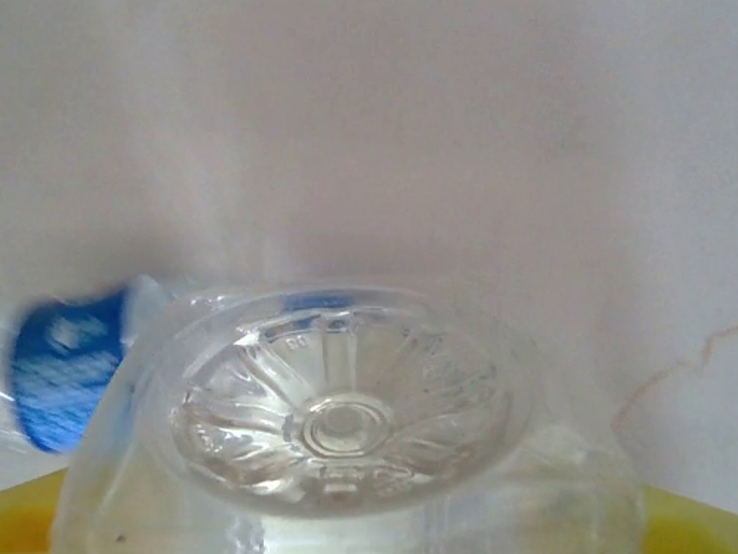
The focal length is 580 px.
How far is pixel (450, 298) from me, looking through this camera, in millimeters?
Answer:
228 millimeters
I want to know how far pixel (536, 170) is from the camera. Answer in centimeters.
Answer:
22.5 centimeters
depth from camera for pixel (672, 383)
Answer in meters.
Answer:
0.221 meters
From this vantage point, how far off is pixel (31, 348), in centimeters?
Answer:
18.2 centimeters
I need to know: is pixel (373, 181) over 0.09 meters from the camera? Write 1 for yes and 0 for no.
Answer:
1
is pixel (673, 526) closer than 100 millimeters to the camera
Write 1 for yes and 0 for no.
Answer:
1
